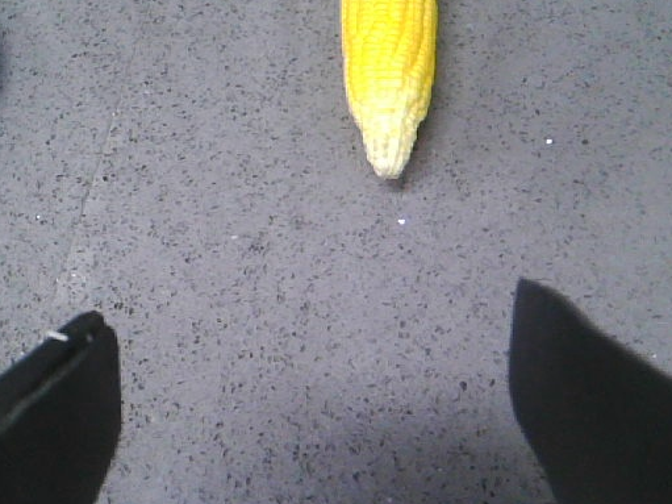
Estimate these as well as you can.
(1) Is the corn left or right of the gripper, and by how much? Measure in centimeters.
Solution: 3.5 cm right
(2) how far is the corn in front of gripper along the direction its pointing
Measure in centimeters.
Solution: 21.2 cm
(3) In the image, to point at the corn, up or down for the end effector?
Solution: Up
